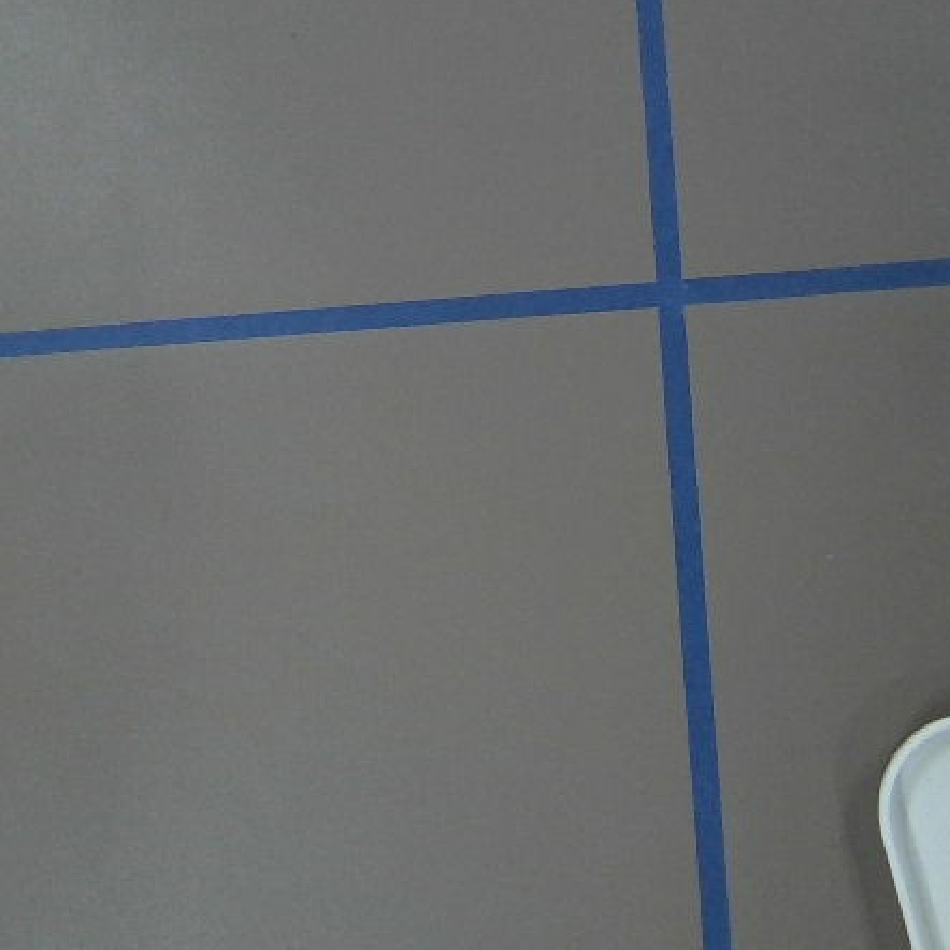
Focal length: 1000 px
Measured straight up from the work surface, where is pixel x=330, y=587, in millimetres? Around 0 mm
